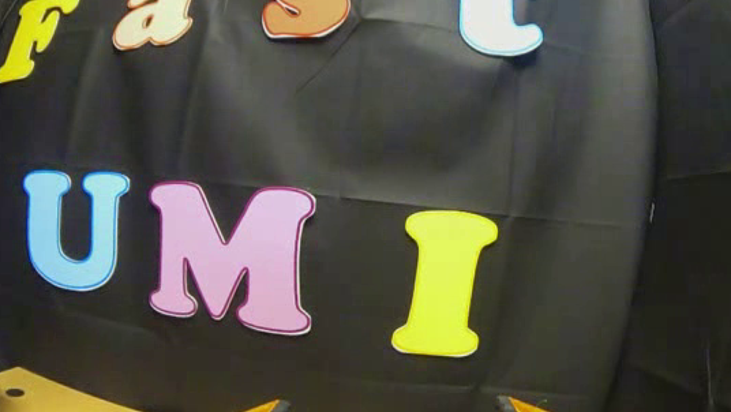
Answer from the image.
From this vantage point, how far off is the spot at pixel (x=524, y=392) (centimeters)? Roughly 80.9 cm
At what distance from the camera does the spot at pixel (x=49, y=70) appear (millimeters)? Roughly 1059 mm
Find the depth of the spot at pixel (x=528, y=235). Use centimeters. Roughly 83.2 cm
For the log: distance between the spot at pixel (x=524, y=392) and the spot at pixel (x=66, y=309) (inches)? Roughly 47.2 in
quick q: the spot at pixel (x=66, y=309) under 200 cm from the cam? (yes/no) Yes
